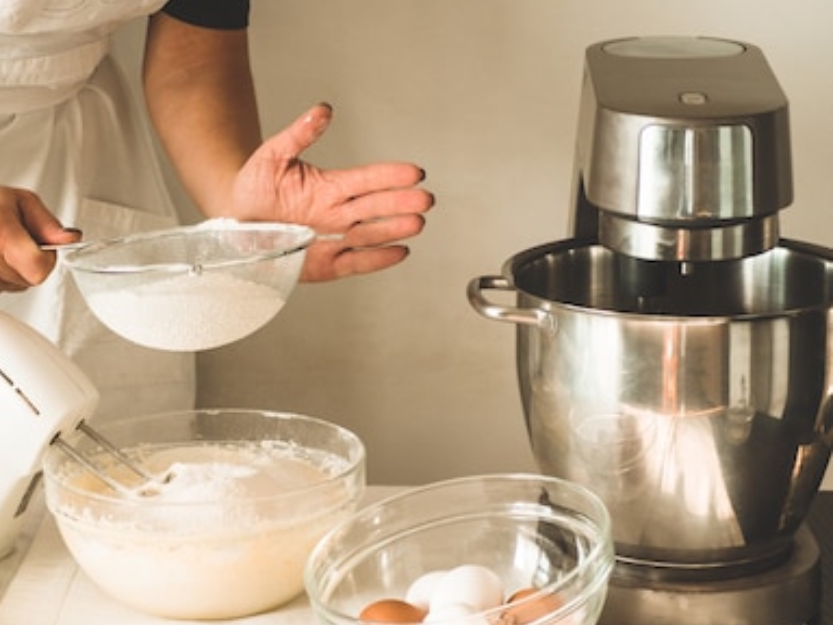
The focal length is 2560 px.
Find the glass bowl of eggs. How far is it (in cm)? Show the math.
Pixel: (465, 587)
Edges: (315, 615), (614, 554)
Apparent size = sqrt((614 - 315)^2 + (615 - 554)^2) = 305 px
True size ≈ 19.0 cm
Depth = focal length * true size / apparent size = 2560 * 19.0 / 305 = 159.5 cm
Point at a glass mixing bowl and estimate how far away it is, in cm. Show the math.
Pixel: (207, 506)
Edges: (59, 528), (363, 485)
Apparent size = sqrt((363 - 59)^2 + (528 - 485)^2) = 307 px
True size ≈ 20.1 cm
Depth = focal length * true size / apparent size = 2560 * 20.1 / 307 = 167.6 cm
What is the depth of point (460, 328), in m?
2.288
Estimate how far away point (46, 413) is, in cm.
171.1
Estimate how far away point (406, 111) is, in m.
2.217
